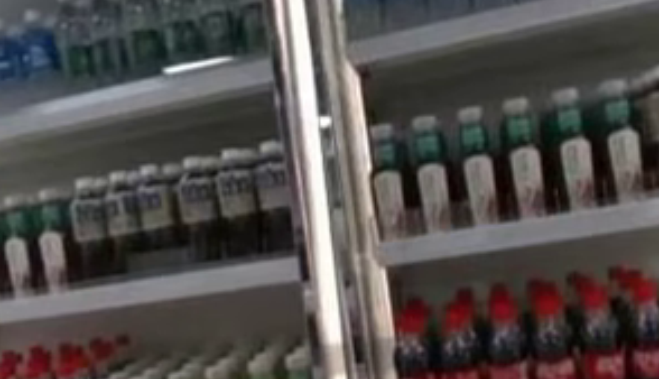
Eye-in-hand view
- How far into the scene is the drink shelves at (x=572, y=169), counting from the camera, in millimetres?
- 1159 millimetres
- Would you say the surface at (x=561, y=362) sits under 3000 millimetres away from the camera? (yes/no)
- Yes
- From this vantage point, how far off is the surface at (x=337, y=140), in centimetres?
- 114.5 centimetres
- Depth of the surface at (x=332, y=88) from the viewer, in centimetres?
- 116.4 centimetres
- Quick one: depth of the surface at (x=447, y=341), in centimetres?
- 115.0 centimetres
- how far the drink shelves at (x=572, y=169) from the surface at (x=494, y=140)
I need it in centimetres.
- 13.2 centimetres
